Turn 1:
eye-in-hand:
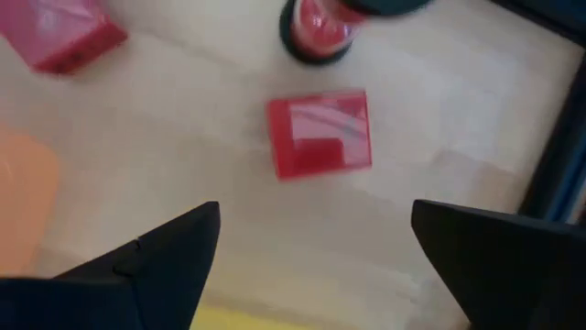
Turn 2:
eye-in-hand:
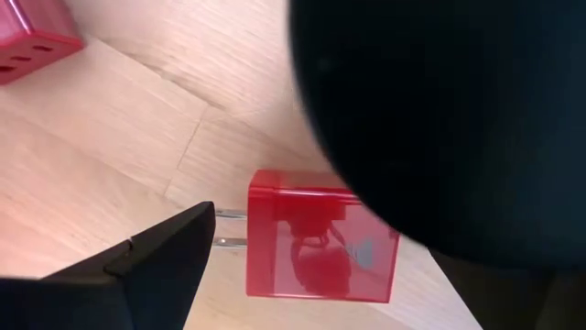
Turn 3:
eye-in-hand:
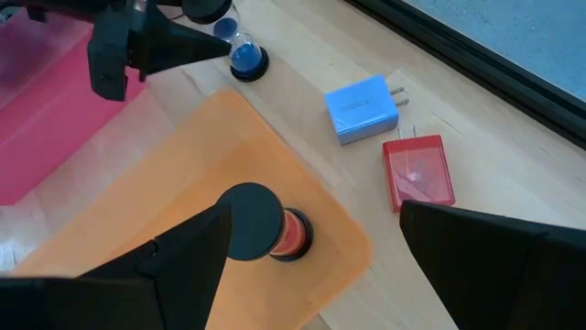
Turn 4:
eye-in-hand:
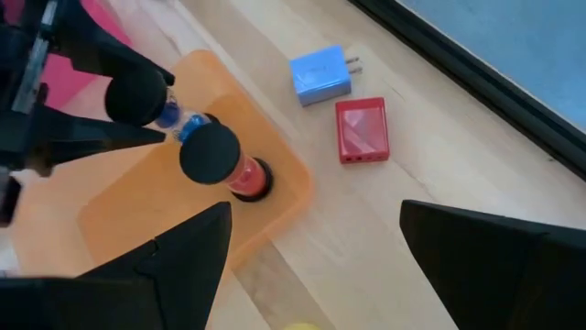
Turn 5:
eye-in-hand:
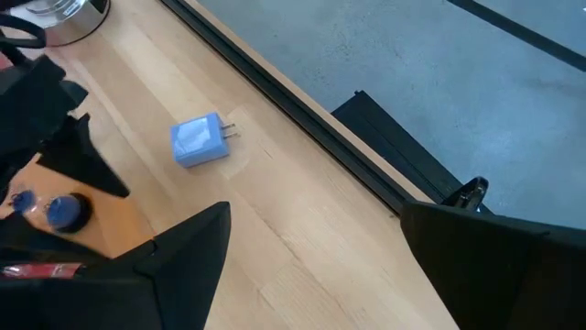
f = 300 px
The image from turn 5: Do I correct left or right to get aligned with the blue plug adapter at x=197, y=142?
Left.
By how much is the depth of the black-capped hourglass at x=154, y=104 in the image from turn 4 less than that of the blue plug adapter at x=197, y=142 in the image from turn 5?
12.3 centimetres.
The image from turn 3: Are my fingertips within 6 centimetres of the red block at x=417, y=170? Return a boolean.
False
